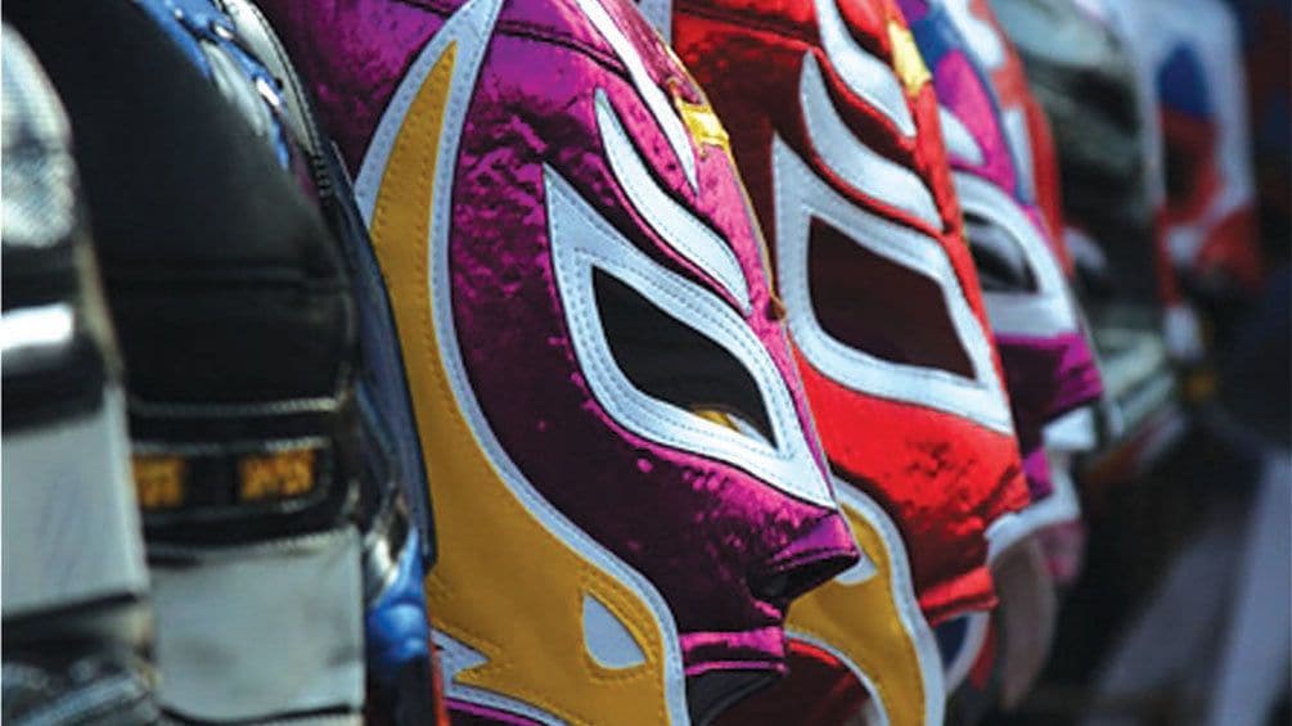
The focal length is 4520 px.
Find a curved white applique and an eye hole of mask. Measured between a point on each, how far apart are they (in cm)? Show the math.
Curved white applique: at (692, 311), depth ~ 113.1 cm
Eye hole of mask: at (676, 357), depth ~ 113.2 cm
Difference across the image ~ 1.2 cm
Depth difference = 113.2 - 113.1 = 0.1 cm
Straight-line distance = sqrt(difference across the image**2 + depth difference**2) = sqrt(1.2**2 + 0.1**2) = 1.2 cm
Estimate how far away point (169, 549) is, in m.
0.918
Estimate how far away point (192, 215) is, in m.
0.921
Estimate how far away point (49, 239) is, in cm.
87.1
